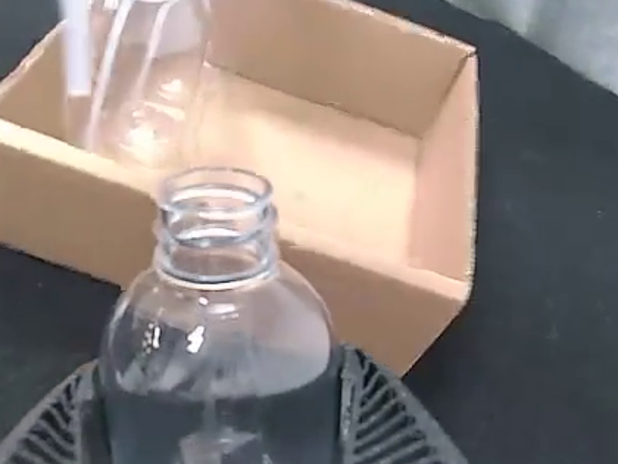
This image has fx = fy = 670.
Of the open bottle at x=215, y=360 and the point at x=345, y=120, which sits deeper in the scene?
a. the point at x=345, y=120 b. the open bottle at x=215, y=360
a

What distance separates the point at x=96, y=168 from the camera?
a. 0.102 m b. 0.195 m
b

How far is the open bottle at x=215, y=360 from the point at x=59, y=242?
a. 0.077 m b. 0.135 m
b

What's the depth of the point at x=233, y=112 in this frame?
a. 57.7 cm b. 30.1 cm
b

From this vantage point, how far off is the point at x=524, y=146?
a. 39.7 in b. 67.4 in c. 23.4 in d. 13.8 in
d

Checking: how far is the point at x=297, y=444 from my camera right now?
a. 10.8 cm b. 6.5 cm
a

